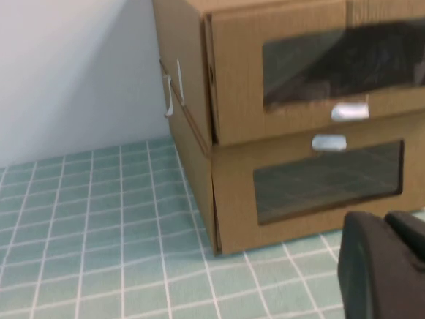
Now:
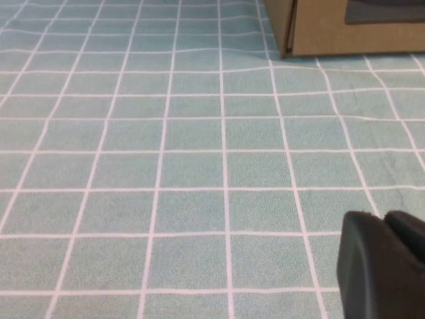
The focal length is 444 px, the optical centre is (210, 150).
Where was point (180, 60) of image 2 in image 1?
[128, 274]
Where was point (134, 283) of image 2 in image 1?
out of view
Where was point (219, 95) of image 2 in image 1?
[167, 310]
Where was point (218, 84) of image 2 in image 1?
[165, 297]
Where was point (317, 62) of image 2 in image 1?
[244, 255]
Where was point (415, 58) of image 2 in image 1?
[322, 236]
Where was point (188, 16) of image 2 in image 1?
[130, 219]
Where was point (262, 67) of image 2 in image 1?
[200, 271]
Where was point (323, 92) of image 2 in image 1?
[253, 290]
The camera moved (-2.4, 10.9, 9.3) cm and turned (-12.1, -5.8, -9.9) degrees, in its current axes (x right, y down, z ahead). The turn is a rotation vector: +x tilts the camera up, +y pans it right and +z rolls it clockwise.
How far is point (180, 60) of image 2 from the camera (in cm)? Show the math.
Same point in image 1: (128, 274)
Lens distortion: small
Corrected for the turn = (128, 274) rotated by (12.1, 5.8, 9.9) degrees = (164, 165)
Shift in y = 165 - 60 = 105 px
Pixels from centre = 165 - 150 = 15 px
Depth = (focal length × move down - pixels from centre × move ahead) / shift = (444 × 10.9 - 15 × 9.3) / 105 = (4839.6 - 139.5) / 105 = 4700.1 / 105 = 44.8 cm
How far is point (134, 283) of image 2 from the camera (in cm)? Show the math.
Same point in image 1: out of view, so can't triangulate
Depth by eye ≈ 25.3 cm
